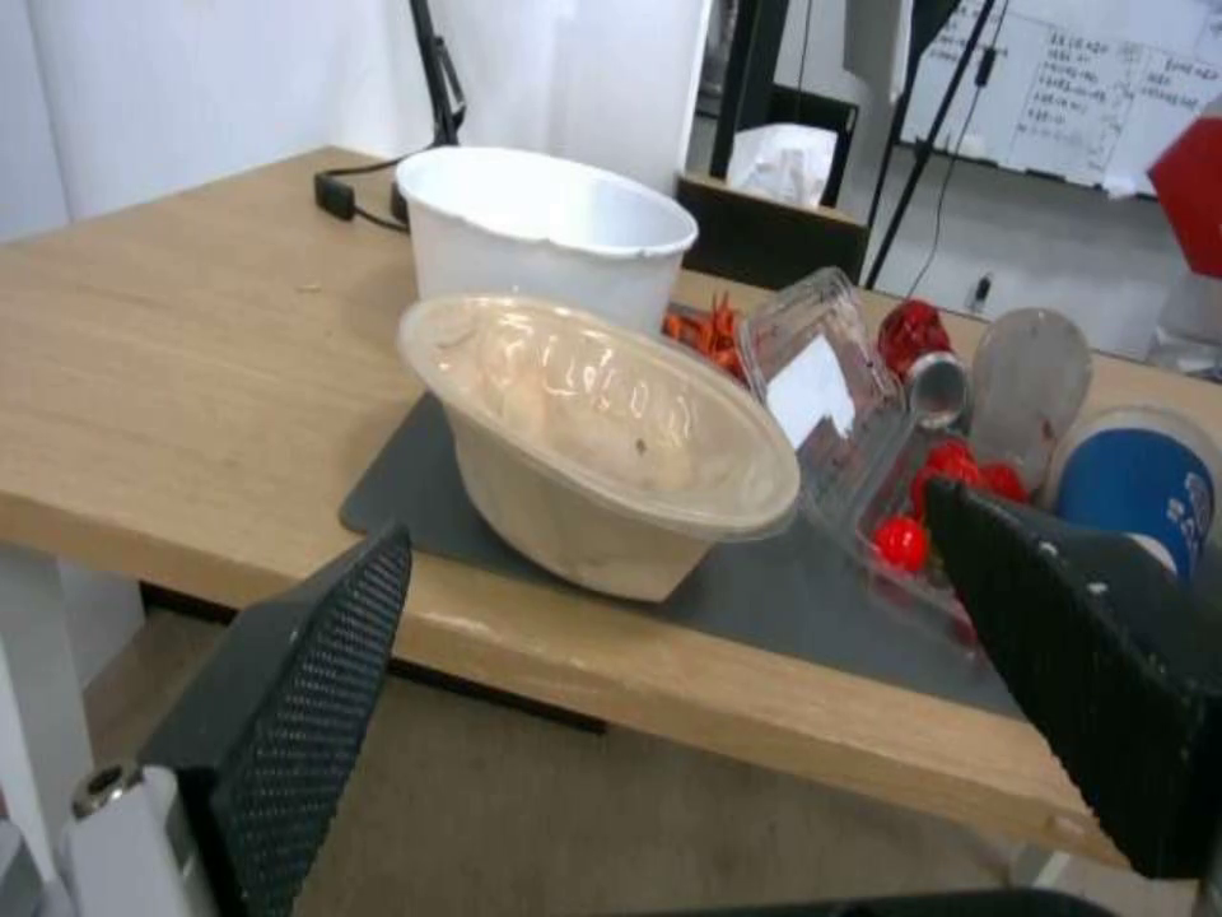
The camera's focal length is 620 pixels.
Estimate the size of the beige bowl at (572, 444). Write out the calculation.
Physical span ≈ 14.5 cm
Edges: (432, 390), (782, 525)
Span in pixels = √((782 - 432)² + (525 - 390)²) = 375 px
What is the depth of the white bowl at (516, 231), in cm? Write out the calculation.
Physical span ≈ 17.6 cm
Edges: (409, 215), (682, 257)
Span in pixels = √((682 - 409)² + (257 - 215)²) = 276 px
Depth = focal length · physical span / span in pixels = 620 · 17.6 / 276 = 39.5 cm
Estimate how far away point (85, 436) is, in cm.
30.4
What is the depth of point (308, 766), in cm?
8.1
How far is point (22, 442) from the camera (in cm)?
29.2
